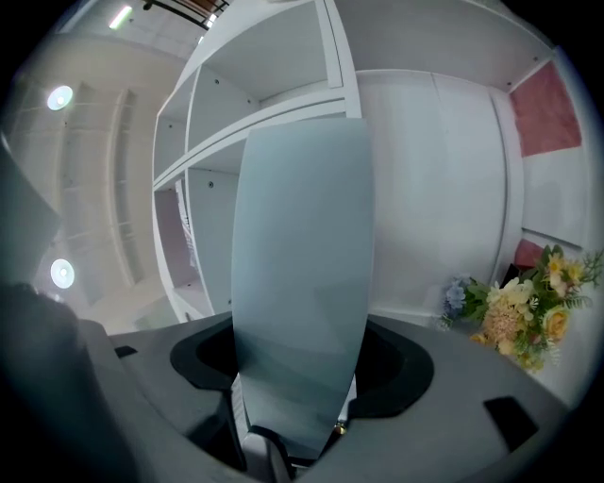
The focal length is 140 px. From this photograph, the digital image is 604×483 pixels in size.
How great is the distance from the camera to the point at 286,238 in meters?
0.063

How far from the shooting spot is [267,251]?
0.065m

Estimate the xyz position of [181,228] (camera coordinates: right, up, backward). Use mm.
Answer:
(-503, 56, -503)

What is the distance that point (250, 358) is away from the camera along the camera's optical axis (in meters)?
0.065

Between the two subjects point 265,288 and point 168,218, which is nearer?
point 265,288

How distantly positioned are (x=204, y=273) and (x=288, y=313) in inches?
13.78

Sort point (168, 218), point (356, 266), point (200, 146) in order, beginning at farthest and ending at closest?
point (168, 218), point (200, 146), point (356, 266)

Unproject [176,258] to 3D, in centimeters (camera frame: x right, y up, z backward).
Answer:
(-52.6, -7.2, -49.5)

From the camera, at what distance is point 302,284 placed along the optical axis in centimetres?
6.1

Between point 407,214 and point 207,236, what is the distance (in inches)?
19.98

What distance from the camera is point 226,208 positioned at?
35.8cm

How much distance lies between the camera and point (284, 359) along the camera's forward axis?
0.203 feet

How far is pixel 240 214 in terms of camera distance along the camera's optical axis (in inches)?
2.67

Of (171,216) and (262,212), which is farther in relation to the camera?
(171,216)

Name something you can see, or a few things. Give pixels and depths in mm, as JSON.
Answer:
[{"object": "slab", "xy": [303, 282], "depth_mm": 61}]

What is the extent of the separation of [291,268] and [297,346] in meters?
0.040

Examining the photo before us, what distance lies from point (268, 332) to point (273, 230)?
5.1 centimetres

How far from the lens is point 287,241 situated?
0.207ft
